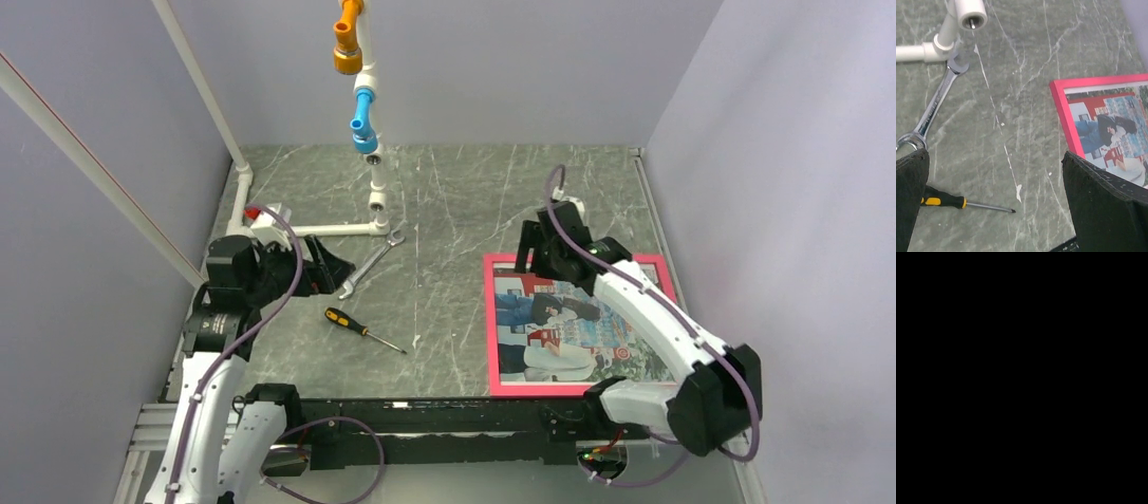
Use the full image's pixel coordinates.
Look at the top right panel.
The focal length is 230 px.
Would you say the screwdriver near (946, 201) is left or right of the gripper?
left
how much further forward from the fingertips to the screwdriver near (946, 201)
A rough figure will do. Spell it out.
five centimetres
